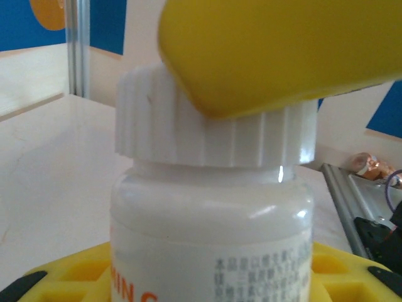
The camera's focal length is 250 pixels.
Operator: Which of pixel column 372, row 128 and the white bottle at column 213, row 233 is at the front, depth-wise?
Robot: white bottle at column 213, row 233
Operator: Does pixel column 372, row 145 or pixel column 53, row 144 sit farther from the camera?
Robot: pixel column 372, row 145
Operator: How far away does pixel column 84, row 185 sit from the point where this was shot in centimetres?
Robot: 40.1
Operator: If I'm looking through this camera, how far away is pixel column 46, row 199 in centimetres?
Robot: 35.9
Operator: What depth would a depth sensor at the camera report for pixel column 380, row 181 in centimetres?
Robot: 61.1
Operator: how far is it the white bottle at column 213, row 233 to pixel column 380, row 181
[centimetres]
Robot: 72.8
